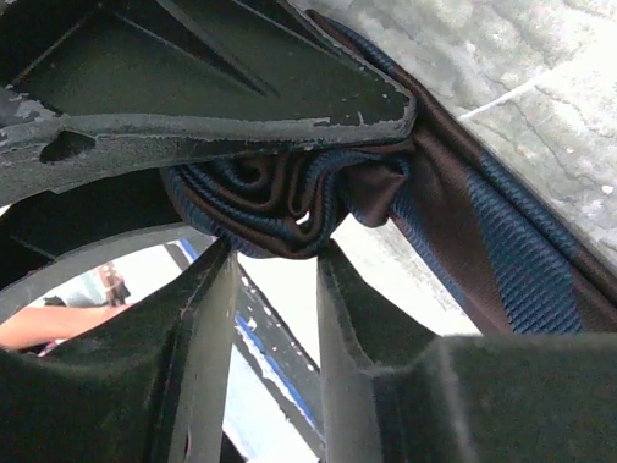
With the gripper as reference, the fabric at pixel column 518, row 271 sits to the right.
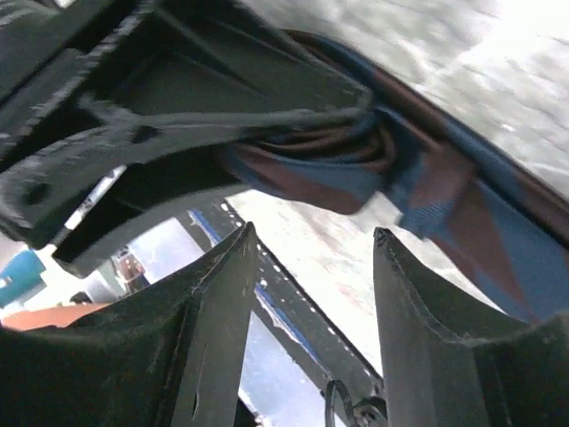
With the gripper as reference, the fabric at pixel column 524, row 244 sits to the right.
